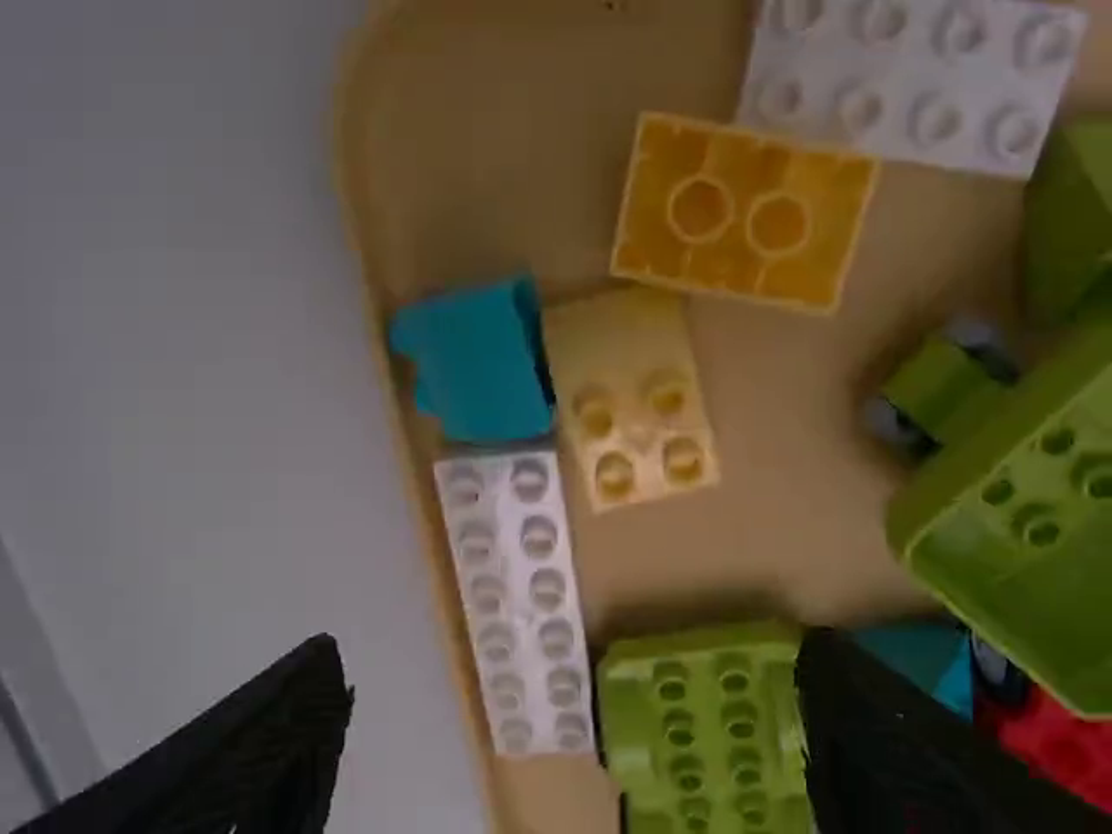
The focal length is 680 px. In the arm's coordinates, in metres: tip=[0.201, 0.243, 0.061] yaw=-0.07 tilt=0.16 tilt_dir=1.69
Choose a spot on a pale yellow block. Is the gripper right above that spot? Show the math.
Pale yellow block: at (629, 397)
Going straight down, the gripper lands at: (582, 483)
Error right in the picture ≈ 0.011 m
Error up in the picture ≈ 0.021 m
Picture right, in the arm's axes = (cos(yaw), sin(yaw)) = (cos(-0.07), sin(-0.07)) = (0.998, -0.070)
Picture up, in the arm's axes = (-sin(yaw), cos(yaw)) = (0.070, 0.998)
Move = error right · picture right + error up · picture up = 0.011 · (0.998, -0.070) + 0.021 · (0.070, 0.998) = (0.012, 0.020) m
Target = tip + move = (0.201, 0.243) + (0.012, 0.020) = (0.213, 0.263) m
Distance to move = √(0.012² + 0.020²) = 0.023 m
Lined up (within 0.02 m)? 0.023 ≥ 0.02, so no
